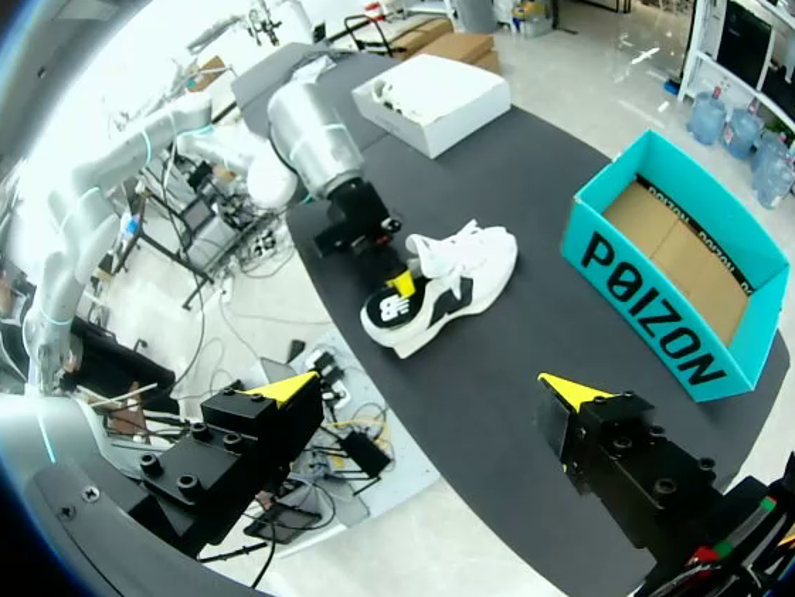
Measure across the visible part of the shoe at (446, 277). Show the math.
True size ≈ 24.2 cm
Endpoints: (397, 354), (478, 229)
Apparent size = sqrt((478 - 397)^2 + (354 - 229)^2) = 149 px
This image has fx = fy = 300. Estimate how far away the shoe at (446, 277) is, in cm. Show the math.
Distance = focal length * true size / apparent size = 300 * 24.2 / 149 = 48.7 cm
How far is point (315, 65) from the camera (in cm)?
120.9
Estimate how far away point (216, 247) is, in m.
1.73
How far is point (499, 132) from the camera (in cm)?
69.4
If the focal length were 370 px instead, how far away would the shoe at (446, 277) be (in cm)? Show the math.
Distance = focal length * true size / apparent size = 370 * 24.2 / 149 = 60.1 cm
